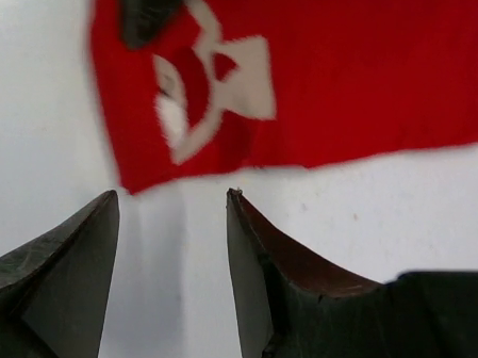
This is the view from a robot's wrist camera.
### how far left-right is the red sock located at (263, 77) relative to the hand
4.0 cm to the right

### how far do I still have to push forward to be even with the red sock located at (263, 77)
6.4 cm

